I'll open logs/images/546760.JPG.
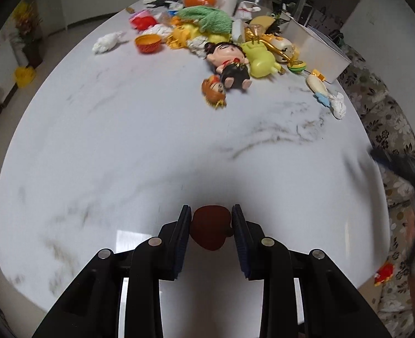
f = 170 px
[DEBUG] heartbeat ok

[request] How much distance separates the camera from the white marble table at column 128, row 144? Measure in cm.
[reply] 17.4 cm
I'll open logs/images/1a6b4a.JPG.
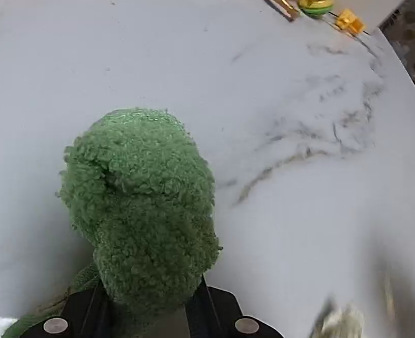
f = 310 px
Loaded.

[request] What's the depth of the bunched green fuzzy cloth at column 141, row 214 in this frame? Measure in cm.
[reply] 8.8 cm
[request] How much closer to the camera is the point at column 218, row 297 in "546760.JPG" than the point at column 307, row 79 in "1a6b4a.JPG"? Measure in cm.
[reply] 14.2 cm
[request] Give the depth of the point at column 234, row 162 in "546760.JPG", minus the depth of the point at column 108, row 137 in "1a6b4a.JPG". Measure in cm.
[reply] 10.0 cm
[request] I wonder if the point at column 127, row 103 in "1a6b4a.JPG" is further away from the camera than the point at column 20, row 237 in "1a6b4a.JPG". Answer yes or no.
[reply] yes
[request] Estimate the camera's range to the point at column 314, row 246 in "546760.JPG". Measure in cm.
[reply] 16.9 cm
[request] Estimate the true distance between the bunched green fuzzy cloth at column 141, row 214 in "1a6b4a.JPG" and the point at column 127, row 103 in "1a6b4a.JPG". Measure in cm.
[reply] 10.6 cm
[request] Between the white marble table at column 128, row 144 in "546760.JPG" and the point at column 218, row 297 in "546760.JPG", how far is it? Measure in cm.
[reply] 18.6 cm
